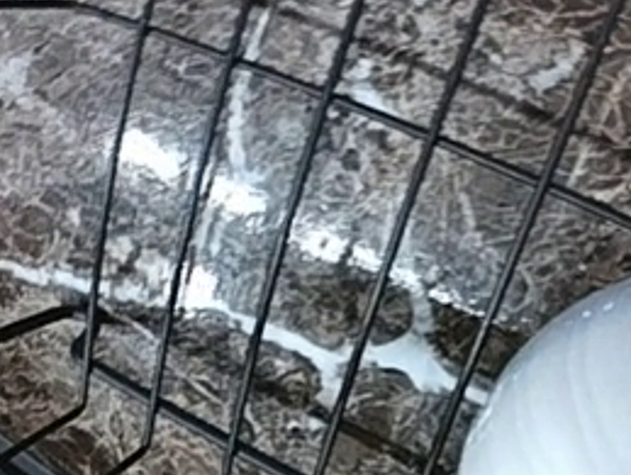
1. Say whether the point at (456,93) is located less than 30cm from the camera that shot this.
Yes.
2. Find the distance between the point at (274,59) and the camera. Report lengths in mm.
The camera is 216mm from the point at (274,59).
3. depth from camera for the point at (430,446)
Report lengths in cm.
The camera is 22.0cm from the point at (430,446).
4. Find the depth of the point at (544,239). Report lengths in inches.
It's about 7.7in away.
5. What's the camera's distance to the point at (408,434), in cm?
22.2cm.
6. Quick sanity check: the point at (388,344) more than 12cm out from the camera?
Yes.
